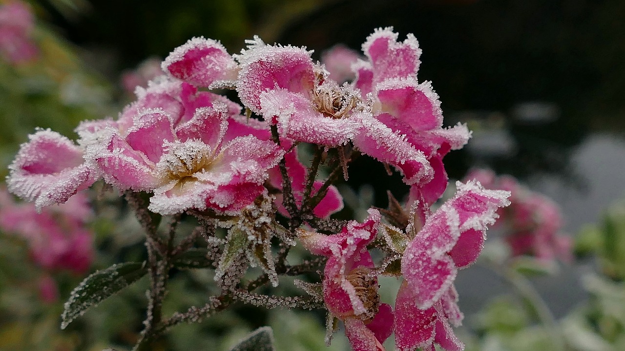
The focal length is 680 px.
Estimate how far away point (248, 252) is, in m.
0.157
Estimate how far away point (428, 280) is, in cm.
14.8
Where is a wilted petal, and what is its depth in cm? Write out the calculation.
Position in the image: (305, 119)
Opposite edges: (260, 99), (350, 139)
Apparent size = √((350 − 260)² + (139 − 99)²) = 98 px
True size ≈ 2.2 cm
Depth = focal length × true size / apparent size = 680 × 2.2 / 98 = 15.3 cm
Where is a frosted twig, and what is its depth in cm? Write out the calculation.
Position in the image: (285, 181)
Opposite edges: (272, 125), (294, 225)
Apparent size = √((294 − 272)² + (225 − 125)²) = 102 px
True size ≈ 2.6 cm
Depth = focal length × true size / apparent size = 680 × 2.6 / 102 = 17.3 cm
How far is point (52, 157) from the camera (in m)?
0.180
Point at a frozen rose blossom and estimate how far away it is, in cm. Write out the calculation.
Position in the image: (319, 107)
Opposite edges: (237, 56), (432, 174)
Apparent size = √((432 − 237)² + (174 − 56)²) = 228 px
True size ≈ 5.3 cm
Depth = focal length × true size / apparent size = 680 × 5.3 / 228 = 15.8 cm
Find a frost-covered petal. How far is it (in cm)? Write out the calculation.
Position in the image: (445, 238)
Opposite edges: (415, 295), (485, 189)
Apparent size = √((485 − 415)² + (295 − 189)²) = 127 px
True size ≈ 2.8 cm
Depth = focal length × true size / apparent size = 680 × 2.8 / 127 = 15.0 cm
